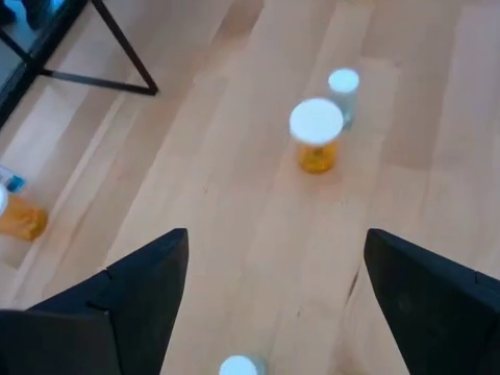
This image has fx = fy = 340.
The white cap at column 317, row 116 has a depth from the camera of 29 cm.
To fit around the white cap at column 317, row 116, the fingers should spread 4 cm.
